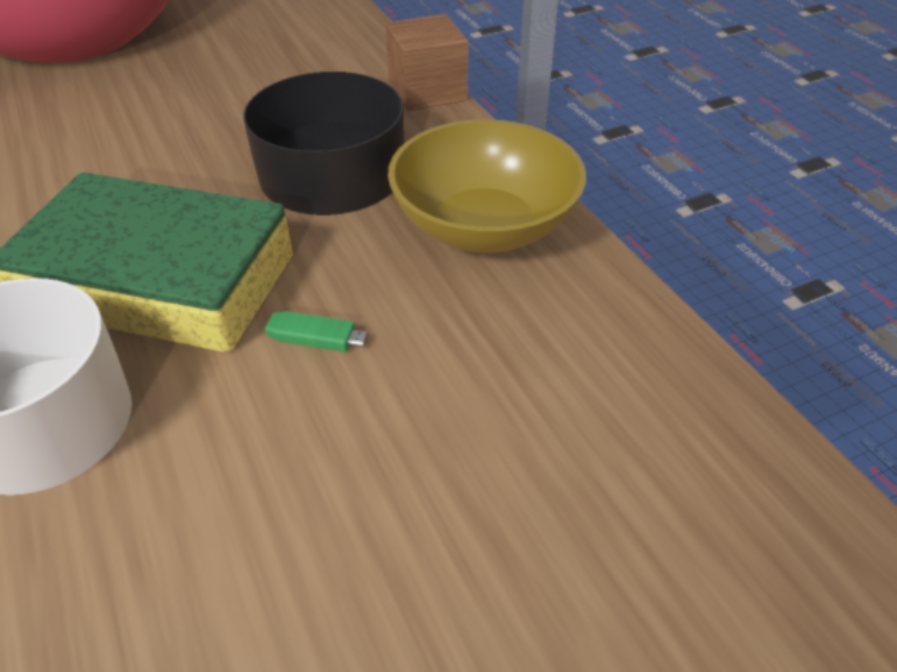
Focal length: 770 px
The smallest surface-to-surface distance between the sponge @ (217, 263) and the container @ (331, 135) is 1.3 inches.
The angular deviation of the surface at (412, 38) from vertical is 90°.
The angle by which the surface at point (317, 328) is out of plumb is 89°.
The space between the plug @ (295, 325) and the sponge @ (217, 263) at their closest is 0.4 inches.
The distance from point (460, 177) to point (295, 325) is 5.4 inches.
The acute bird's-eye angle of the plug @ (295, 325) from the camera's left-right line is 12°.
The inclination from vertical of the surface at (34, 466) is 3°.
